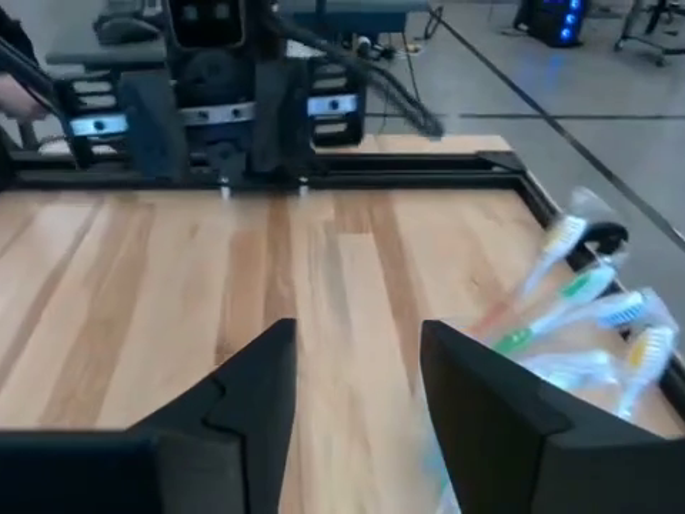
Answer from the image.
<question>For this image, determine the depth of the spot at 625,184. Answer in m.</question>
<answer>2.528 metres</answer>
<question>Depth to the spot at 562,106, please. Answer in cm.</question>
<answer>332.6 centimetres</answer>
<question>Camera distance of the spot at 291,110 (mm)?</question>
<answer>270 millimetres</answer>
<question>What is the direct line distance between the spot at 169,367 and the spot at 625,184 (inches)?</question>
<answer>107.4 inches</answer>
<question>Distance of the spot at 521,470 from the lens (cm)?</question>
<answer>6.5 centimetres</answer>
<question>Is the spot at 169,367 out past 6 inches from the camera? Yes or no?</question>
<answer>yes</answer>
